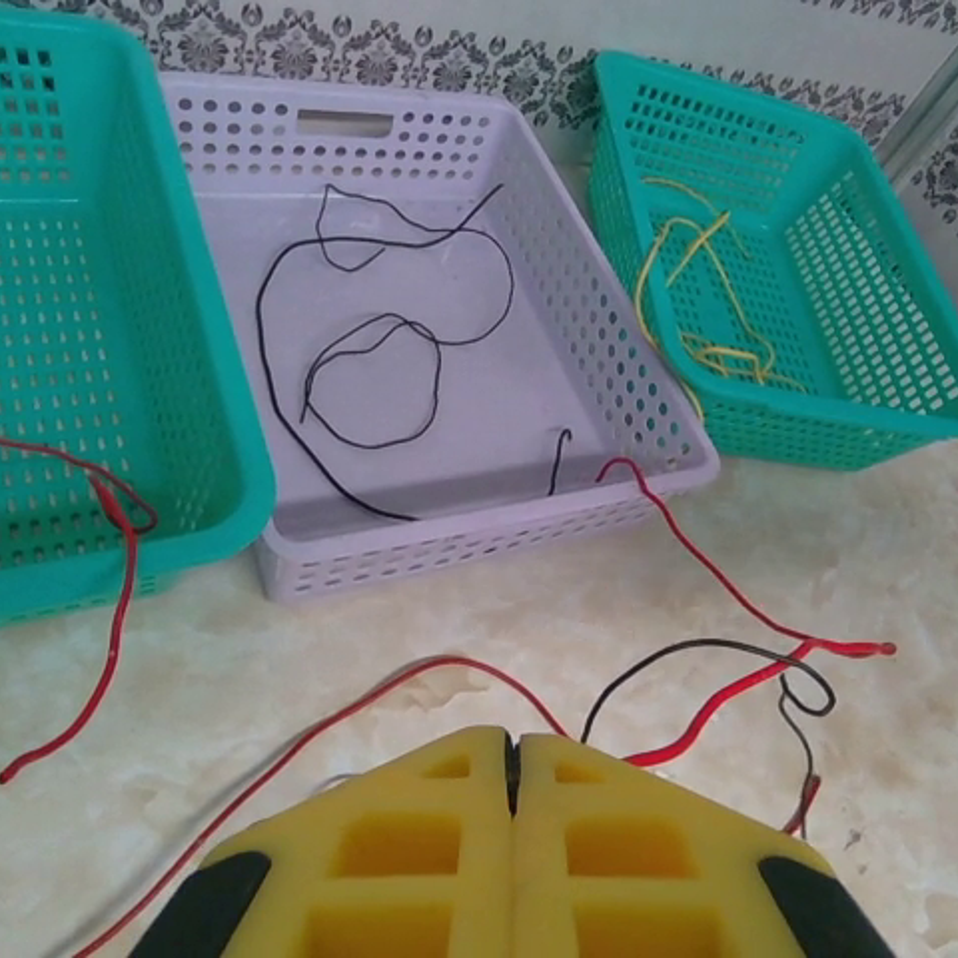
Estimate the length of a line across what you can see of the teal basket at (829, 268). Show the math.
Actual size: about 35.8 cm
Edges: (667, 67), (876, 462)
Size in the image = sqrt((876 - 667)^2 + (462 - 67)^2) = 447 px
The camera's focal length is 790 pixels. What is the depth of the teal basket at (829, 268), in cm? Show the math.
Depth = focal length * actual size / size in the image = 790 * 35.8 / 447 = 63.3 cm
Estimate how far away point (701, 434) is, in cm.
45.1
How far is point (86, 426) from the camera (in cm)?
41.8
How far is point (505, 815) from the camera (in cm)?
7.1
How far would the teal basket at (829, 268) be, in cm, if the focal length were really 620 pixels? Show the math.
Depth = focal length * actual size / size in the image = 620 * 35.8 / 447 = 49.7 cm
